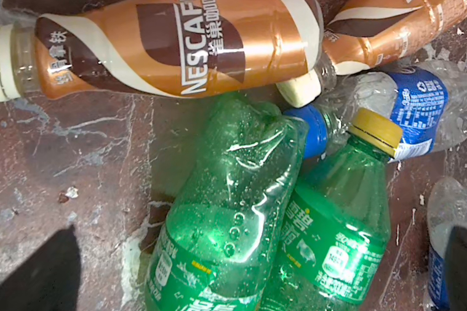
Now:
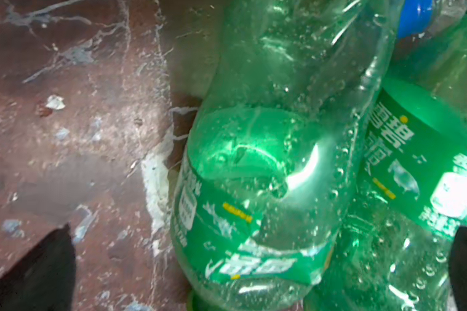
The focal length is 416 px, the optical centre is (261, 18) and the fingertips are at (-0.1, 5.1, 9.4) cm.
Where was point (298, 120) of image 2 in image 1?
[243, 204]
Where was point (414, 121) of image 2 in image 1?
[313, 212]
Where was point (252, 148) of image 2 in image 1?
[213, 223]
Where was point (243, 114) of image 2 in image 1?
[210, 200]
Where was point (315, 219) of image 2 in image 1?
[250, 274]
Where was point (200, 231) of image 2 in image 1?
[172, 285]
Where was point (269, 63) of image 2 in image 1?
[227, 168]
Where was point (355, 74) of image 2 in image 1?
[278, 175]
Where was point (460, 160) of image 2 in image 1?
[339, 237]
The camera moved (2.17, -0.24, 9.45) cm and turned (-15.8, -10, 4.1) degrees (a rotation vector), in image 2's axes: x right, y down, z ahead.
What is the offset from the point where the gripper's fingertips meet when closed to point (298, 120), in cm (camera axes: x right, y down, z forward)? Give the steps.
Same point in image 1: (243, 204)
Lens distortion: small, but non-square pixels can throw off triangulation
Depth by eye: about 12.2 cm
Right of the camera: about 1.1 cm
Down from the camera: about 2.8 cm
Offset = (right, down, depth) - fingertips = (1.1, 2.8, 12.2) - (-0.1, 5.1, 9.4) = (1.2, -2.3, 2.8) cm
Is that point where the fingertips would close? no
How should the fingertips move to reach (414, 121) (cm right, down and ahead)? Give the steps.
Same point in image 1: (313, 212)
Lens distortion: small, but non-square pixels can throw off triangulation
Depth by eye: about 14.9 cm
Right of the camera: about 5.5 cm
Down from the camera: about 3.5 cm
Offset = (right, down, depth) - fingertips = (5.5, 3.5, 14.9) - (-0.1, 5.1, 9.4) = (5.6, -1.6, 5.5) cm
Is that point where the fingertips would close? no
